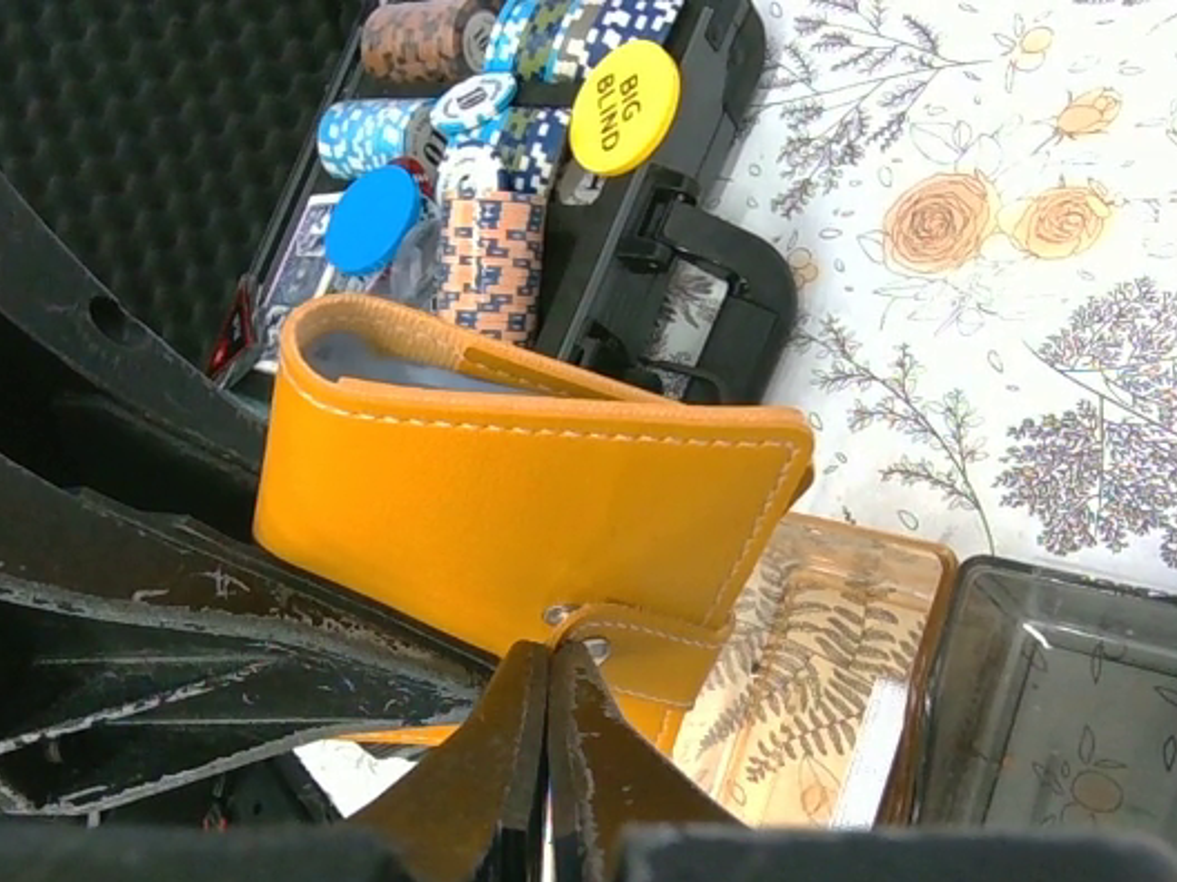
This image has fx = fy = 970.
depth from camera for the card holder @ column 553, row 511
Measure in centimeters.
12.7 centimeters
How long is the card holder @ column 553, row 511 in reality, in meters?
0.070 meters
